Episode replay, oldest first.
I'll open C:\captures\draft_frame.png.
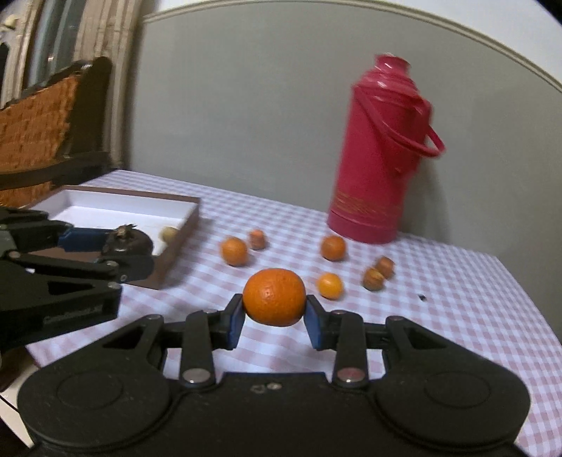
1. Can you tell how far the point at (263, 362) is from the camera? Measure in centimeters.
Approximately 21.3 centimetres.
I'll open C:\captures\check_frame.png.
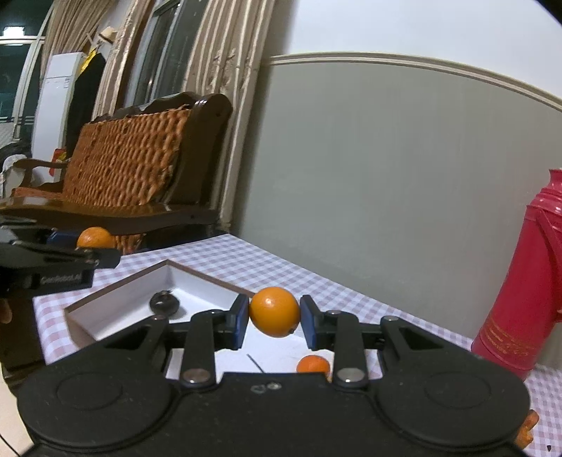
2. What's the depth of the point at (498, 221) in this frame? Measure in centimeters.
Approximately 38.5 centimetres.
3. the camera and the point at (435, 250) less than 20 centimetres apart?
No.
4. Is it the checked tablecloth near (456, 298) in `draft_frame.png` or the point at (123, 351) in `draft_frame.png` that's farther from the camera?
The checked tablecloth near (456, 298) in `draft_frame.png`.
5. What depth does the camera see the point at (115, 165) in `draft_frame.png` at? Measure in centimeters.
Approximately 76.3 centimetres.
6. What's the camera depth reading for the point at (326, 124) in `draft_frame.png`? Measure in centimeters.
Approximately 57.0 centimetres.
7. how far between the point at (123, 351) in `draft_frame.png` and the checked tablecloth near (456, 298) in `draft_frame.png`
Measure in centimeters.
Approximately 43.5 centimetres.
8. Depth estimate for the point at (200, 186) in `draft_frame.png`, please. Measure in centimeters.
Approximately 66.8 centimetres.
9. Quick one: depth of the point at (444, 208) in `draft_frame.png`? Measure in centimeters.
Approximately 54.0 centimetres.
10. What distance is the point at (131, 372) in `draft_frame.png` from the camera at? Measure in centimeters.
Approximately 5.2 centimetres.
